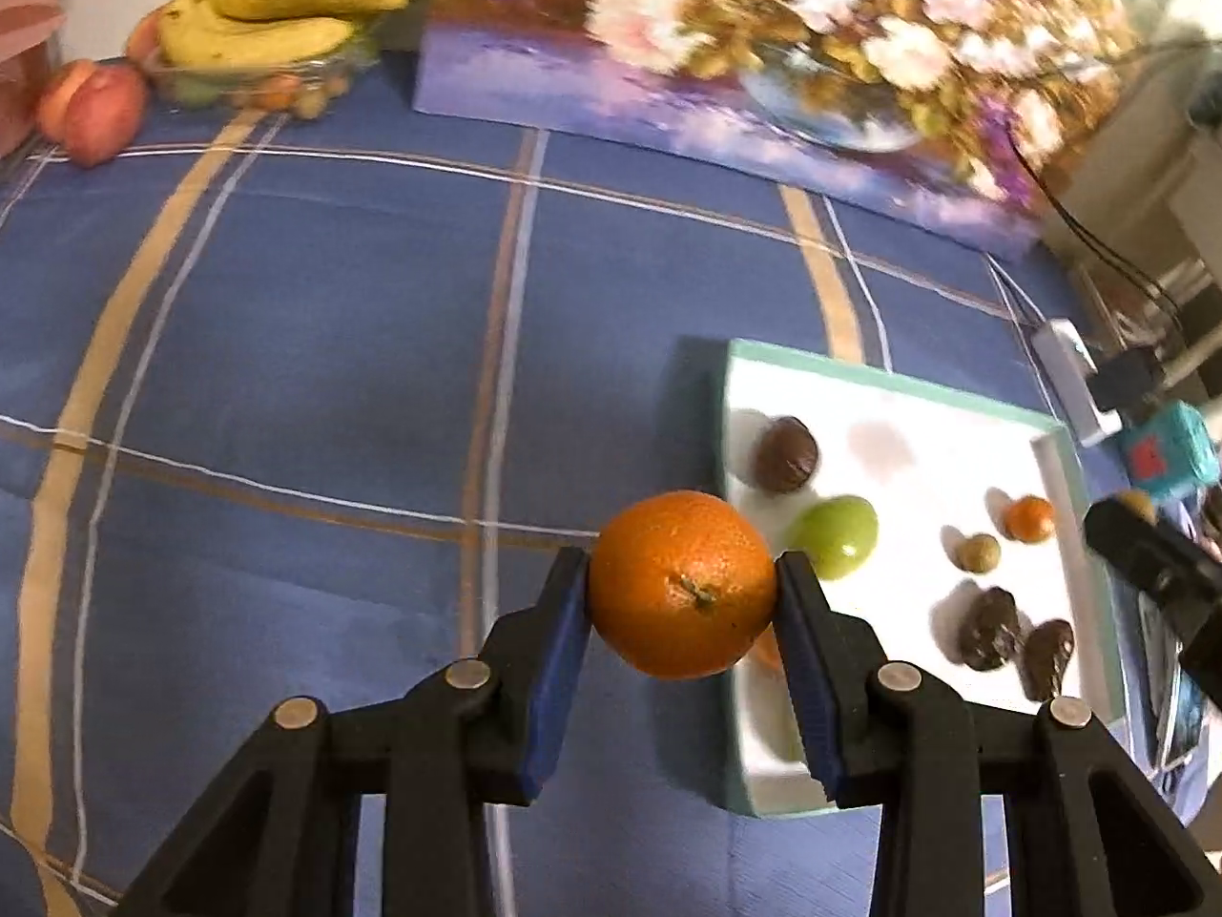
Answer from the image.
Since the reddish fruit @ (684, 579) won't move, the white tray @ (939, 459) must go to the left in the image to meet it.
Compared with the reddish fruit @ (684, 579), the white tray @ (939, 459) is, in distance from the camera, farther.
